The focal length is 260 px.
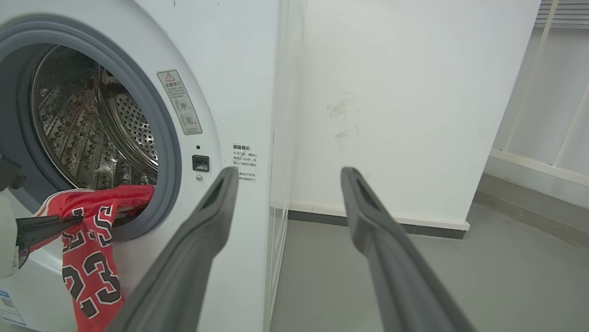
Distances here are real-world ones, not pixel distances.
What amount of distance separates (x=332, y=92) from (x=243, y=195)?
0.662 m

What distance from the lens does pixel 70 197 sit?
0.352m

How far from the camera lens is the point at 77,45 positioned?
30.0 centimetres

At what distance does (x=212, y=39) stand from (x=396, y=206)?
0.953m

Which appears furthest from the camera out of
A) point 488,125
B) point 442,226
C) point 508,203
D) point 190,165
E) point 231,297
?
point 508,203

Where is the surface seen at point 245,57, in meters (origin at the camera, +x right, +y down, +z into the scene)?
(-0.053, -0.117, 0.276)

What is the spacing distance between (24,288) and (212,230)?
0.679m

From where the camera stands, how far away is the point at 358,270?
0.868 m

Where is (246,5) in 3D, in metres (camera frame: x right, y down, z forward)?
(-0.049, -0.162, 0.257)

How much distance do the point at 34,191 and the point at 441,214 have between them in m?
1.201

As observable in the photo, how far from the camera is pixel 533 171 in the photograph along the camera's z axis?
1.352 m

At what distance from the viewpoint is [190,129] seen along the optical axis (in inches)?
13.15

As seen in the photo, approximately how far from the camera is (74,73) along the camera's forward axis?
0.597 meters

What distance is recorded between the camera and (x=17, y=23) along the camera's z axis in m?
0.298

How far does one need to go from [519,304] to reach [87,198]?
1.129m

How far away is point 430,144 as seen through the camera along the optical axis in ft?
3.065

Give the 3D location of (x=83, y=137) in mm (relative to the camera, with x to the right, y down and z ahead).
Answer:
(-565, -77, 666)

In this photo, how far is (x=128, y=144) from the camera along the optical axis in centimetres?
77.6

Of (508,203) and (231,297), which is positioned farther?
(508,203)

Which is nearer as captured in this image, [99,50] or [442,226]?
[99,50]

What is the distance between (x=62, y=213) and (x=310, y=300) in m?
0.631

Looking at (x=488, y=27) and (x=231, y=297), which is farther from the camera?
(x=488, y=27)

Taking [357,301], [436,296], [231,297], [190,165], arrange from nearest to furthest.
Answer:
1. [436,296]
2. [190,165]
3. [231,297]
4. [357,301]
